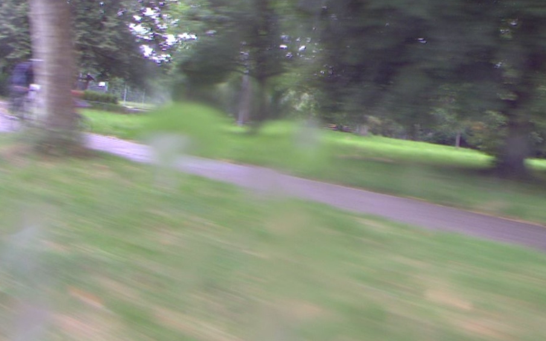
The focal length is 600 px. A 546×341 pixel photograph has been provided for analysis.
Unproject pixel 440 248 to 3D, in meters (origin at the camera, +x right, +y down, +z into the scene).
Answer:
(1.69, 0.77, 5.88)

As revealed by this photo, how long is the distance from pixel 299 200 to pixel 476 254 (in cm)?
306

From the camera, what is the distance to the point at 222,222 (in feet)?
21.6

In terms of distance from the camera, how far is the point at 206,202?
7599 millimetres

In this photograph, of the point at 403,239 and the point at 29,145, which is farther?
the point at 29,145

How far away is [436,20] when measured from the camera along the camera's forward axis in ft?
38.3

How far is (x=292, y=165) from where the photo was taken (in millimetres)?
12573

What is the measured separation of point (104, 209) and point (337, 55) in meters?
9.61

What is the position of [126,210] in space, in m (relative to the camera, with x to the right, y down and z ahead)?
(-1.55, 0.42, 6.88)

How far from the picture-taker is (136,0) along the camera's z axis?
116 feet

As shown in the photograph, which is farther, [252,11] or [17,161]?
[252,11]

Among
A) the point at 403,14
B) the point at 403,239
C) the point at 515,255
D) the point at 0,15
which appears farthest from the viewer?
the point at 0,15

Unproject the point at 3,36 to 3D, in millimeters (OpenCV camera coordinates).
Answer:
(-13381, -6594, 32790)

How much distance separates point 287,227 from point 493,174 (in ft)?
37.2

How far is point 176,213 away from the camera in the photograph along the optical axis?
276 inches

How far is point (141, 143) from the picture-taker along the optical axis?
15.5 meters

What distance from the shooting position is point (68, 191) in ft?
25.7

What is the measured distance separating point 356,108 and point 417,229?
8.11m

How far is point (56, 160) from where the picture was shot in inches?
390

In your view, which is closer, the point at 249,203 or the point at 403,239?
the point at 403,239

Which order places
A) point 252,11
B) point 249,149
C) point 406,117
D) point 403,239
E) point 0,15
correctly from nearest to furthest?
point 403,239, point 406,117, point 249,149, point 252,11, point 0,15

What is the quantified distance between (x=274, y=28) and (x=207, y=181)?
14385mm

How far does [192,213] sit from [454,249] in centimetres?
296
